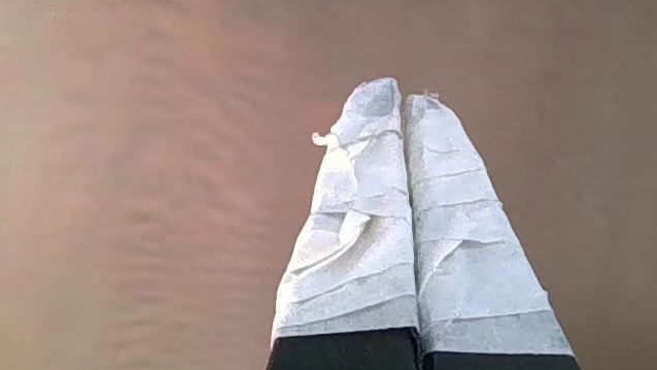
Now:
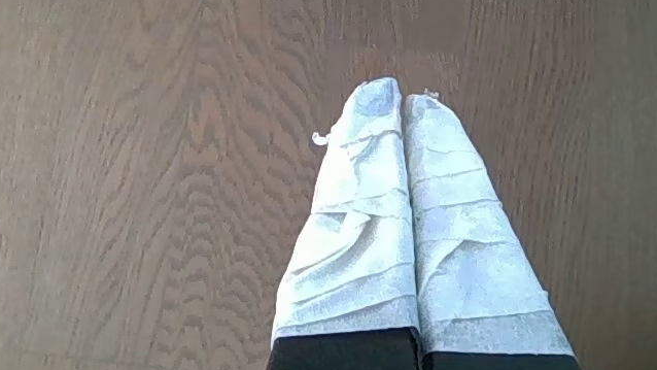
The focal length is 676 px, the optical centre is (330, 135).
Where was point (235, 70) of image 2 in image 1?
[184, 113]
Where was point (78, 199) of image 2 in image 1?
[23, 236]
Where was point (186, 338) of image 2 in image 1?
out of view
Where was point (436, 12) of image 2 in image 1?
[409, 64]
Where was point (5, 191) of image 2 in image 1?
out of view
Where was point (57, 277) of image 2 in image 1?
[5, 310]
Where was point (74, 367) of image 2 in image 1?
out of view
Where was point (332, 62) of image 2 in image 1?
[289, 112]
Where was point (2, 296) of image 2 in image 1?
out of view
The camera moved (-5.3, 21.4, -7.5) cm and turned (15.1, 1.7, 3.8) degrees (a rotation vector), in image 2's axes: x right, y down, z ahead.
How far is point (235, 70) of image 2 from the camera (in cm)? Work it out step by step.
Same point in image 1: (184, 113)
Lens distortion: small
Without the rotation = (184, 113) rotated by (-15.1, -1.7, -3.8) degrees = (163, 305)
Shift in y = 305 - 70 = 235 px
Pixels from centre = 305 - 135 = 170 px
Depth = (focal length * move down - pixels from centre * move ahead) / shift = (676 * 21.4 - 170 * (-7.5)) / 235 = (14466.4 - (-1275)) / 235 = 15741.4 / 235 = 67.0 cm
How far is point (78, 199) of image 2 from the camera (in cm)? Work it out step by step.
Same point in image 1: (23, 236)
Lens distortion: small
Without the rotation = (23, 236) rotated by (-15.1, -1.7, -3.8) degrees = (-14, 457)
Shift in y = 457 - 199 = 258 px
Pixels from centre = 457 - 135 = 322 px
Depth = (focal length * move down - pixels from centre * move ahead) / shift = (676 * 21.4 - 322 * (-7.5)) / 258 = (14466.4 - (-2415)) / 258 = 16881.4 / 258 = 65.4 cm
